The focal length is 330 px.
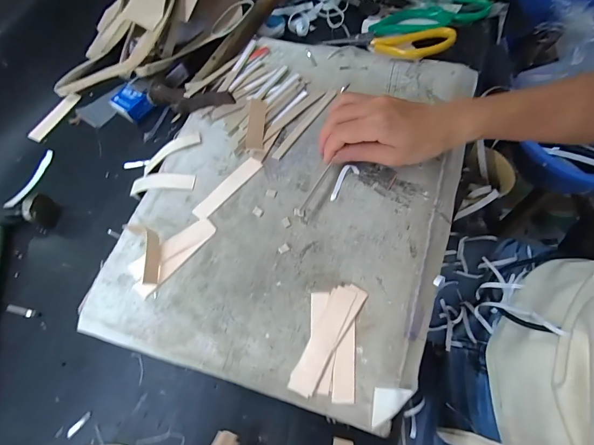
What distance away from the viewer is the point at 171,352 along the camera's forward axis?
0.953ft

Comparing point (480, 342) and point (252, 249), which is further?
point (480, 342)

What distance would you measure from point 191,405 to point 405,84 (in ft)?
1.325

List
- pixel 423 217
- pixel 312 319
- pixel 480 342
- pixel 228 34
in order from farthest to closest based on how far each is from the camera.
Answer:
pixel 228 34 > pixel 480 342 > pixel 423 217 > pixel 312 319

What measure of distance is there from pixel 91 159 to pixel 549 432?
0.564 m

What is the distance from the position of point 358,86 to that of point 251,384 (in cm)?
34.3

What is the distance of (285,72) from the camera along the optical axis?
416 mm

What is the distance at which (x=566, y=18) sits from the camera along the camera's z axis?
0.569 m

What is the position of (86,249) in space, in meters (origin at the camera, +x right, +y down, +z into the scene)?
(-0.238, 0.031, 0.372)

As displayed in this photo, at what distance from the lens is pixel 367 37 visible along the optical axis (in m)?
0.452

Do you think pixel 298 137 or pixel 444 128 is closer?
pixel 444 128

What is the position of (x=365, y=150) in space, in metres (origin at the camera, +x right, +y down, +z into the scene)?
(0.066, -0.069, 0.317)

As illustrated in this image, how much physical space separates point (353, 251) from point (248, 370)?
0.139 metres

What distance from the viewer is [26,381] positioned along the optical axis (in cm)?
32.3

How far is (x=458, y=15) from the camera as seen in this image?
453 mm

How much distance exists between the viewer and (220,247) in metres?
0.327

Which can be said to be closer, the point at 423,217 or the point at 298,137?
the point at 423,217

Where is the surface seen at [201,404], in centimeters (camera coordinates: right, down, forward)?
(-8.5, 16.2, 29.4)

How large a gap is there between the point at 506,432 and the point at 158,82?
0.556 metres

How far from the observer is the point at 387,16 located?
1.548 feet

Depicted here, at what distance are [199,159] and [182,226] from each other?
0.080 meters

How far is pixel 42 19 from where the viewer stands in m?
0.479

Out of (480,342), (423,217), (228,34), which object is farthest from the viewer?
(228,34)
